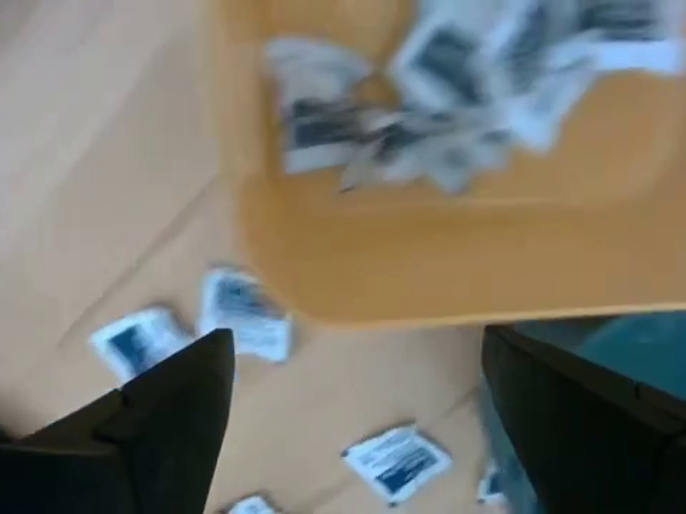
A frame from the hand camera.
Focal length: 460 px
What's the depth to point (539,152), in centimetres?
21.0cm
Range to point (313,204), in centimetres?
20.9cm
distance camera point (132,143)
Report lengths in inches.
7.6in
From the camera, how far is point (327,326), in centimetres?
14.4cm
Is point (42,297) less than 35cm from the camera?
yes
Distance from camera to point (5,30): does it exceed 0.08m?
yes
